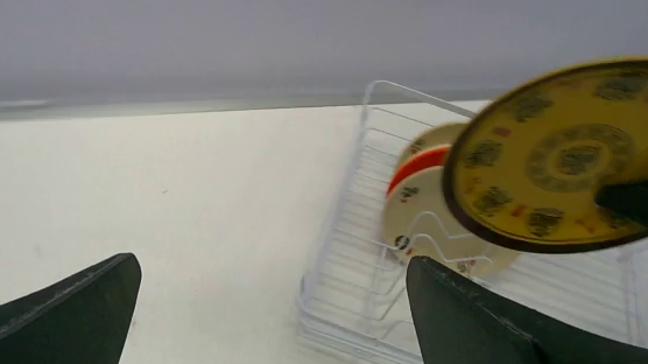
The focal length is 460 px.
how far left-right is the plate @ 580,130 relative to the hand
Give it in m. right 0.163
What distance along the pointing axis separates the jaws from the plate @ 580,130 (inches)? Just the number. 4.3
